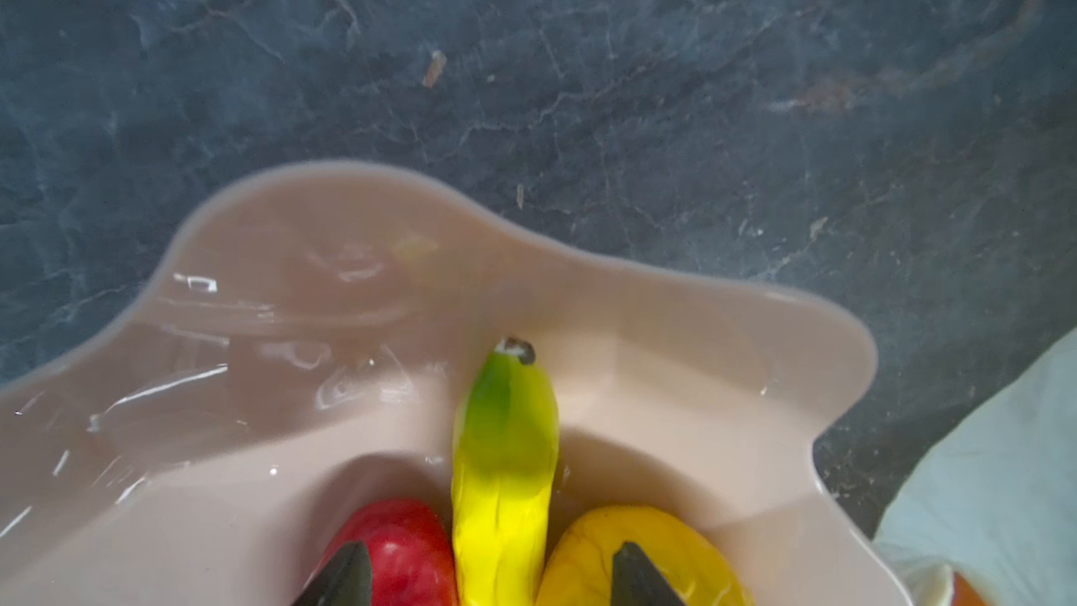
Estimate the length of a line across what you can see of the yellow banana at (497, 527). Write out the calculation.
Real span ~ 2.6 cm
Endpoints: (453, 526), (545, 530)
Span in the image = sqrt((545 - 453)**2 + (530 - 526)**2) = 92 px
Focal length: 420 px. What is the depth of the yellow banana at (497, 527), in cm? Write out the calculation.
Distance = focal length * real span / span in the image = 420 * 2.6 / 92 = 11.9 cm
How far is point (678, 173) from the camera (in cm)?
13.5
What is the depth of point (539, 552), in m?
0.121
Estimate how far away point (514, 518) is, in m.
0.113
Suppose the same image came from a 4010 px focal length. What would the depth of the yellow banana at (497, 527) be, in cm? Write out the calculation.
Distance = focal length * real span / span in the image = 4010 * 2.6 / 92 = 113.3 cm
